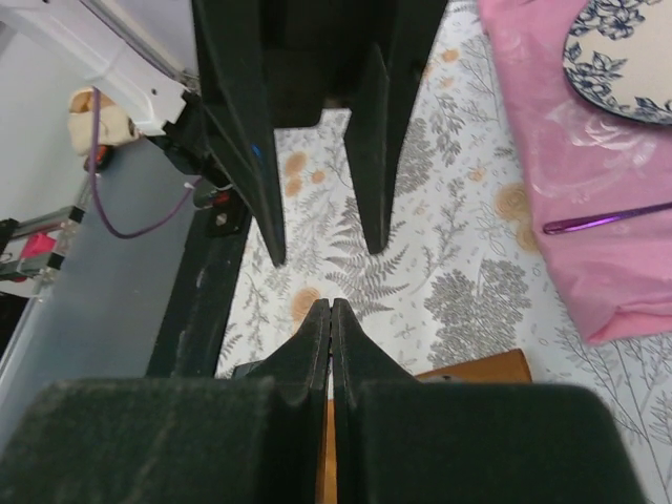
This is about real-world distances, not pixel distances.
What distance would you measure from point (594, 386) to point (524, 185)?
0.597 feet

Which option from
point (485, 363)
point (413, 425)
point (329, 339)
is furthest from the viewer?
point (485, 363)

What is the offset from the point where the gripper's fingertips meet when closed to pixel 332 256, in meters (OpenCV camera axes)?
(-0.003, -0.019, 0.317)

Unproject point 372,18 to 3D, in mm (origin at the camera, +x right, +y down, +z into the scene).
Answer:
(14, -96, 165)

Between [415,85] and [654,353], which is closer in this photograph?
[415,85]

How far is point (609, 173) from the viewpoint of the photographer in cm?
34.3

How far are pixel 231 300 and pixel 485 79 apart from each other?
1.310 ft

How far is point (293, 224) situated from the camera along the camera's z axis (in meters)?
0.52

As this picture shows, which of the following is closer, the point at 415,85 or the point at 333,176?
the point at 415,85

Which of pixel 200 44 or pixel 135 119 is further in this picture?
pixel 135 119

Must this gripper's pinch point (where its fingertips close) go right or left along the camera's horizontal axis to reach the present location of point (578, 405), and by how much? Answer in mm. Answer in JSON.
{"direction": "right", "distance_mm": 21}

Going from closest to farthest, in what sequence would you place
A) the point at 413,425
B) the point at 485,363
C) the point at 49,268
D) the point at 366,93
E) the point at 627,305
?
the point at 413,425 < the point at 366,93 < the point at 627,305 < the point at 485,363 < the point at 49,268

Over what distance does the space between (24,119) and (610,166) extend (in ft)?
8.50

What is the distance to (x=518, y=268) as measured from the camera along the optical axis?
0.35 meters

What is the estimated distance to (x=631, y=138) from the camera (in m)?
0.34

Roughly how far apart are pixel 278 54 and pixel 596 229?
11.49 inches

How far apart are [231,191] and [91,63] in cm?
23.8

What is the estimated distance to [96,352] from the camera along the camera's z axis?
0.63 metres

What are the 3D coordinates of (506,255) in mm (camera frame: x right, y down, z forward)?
(151, -1, 364)

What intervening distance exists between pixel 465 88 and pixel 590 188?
19.5 cm

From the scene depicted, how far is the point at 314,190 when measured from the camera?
0.53 metres

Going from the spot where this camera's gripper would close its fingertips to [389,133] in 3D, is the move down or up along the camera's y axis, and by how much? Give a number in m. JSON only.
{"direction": "up", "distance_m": 0.070}

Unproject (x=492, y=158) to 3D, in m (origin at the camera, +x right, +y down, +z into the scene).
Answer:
(0.158, -0.099, 0.413)

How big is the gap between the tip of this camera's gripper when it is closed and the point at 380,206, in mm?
55

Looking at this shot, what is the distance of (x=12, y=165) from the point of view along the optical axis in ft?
6.61

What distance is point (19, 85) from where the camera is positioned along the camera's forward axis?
207.4cm

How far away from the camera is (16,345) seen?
30.59 inches
